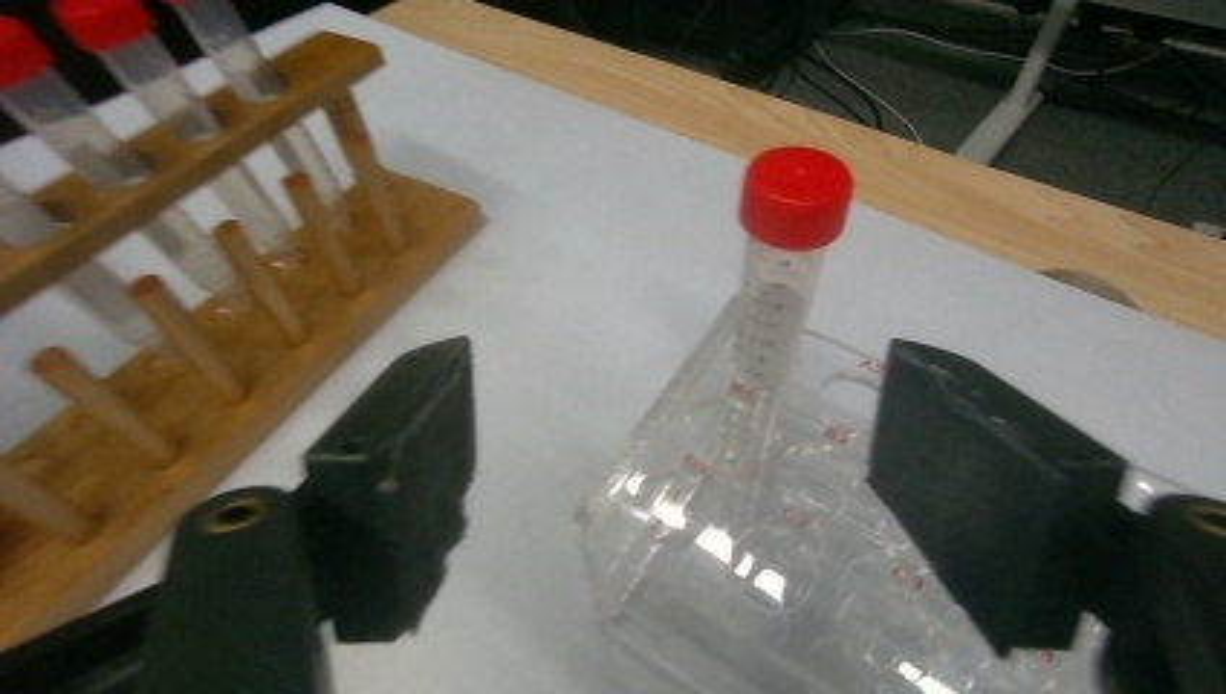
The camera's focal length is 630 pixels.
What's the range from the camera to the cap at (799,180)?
The cap at (799,180) sits about 0.118 m away.
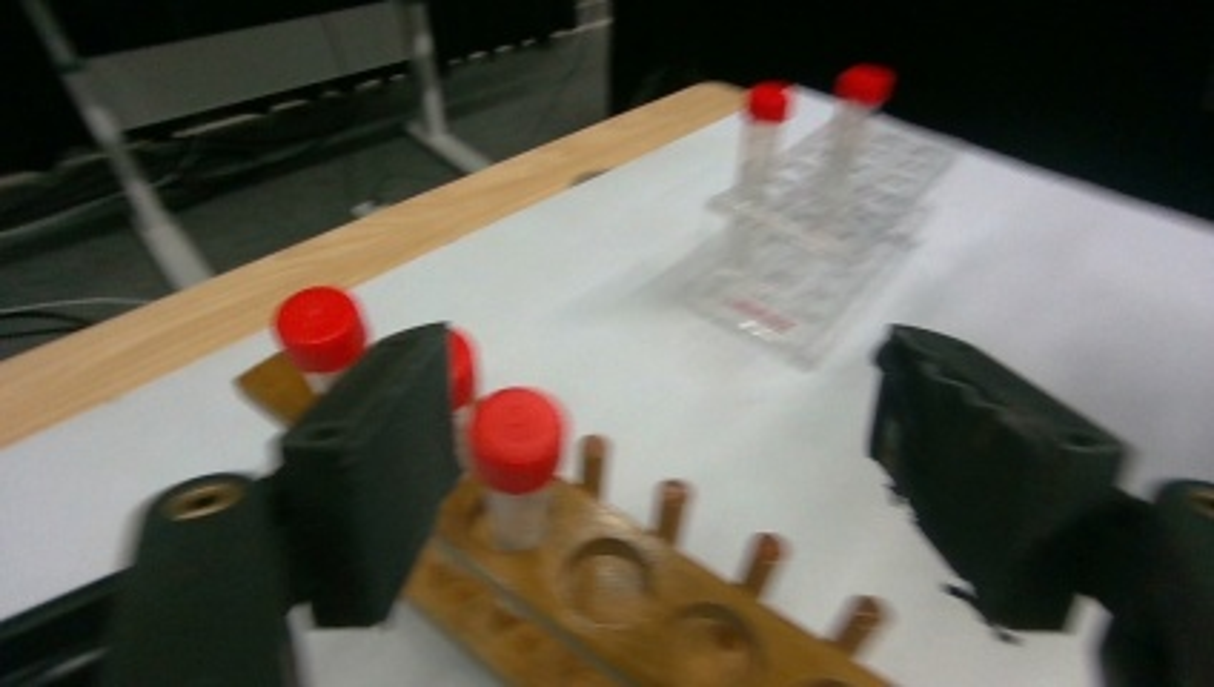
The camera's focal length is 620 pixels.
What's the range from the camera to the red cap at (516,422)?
The red cap at (516,422) sits about 0.130 m away.
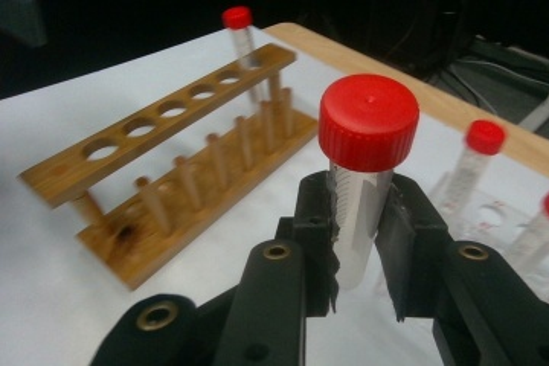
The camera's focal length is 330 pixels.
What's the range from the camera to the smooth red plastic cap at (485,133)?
The smooth red plastic cap at (485,133) sits about 0.183 m away.
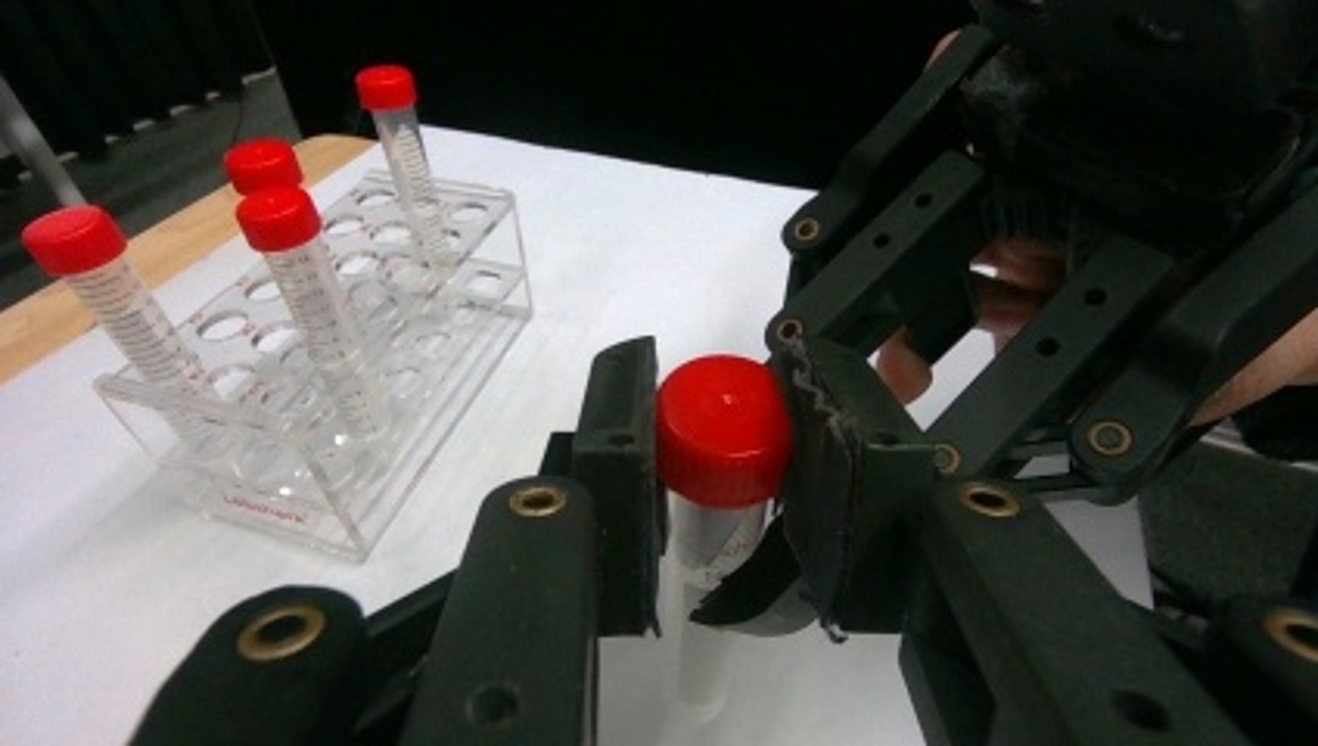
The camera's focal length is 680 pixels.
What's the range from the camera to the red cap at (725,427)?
The red cap at (725,427) sits about 0.082 m away.
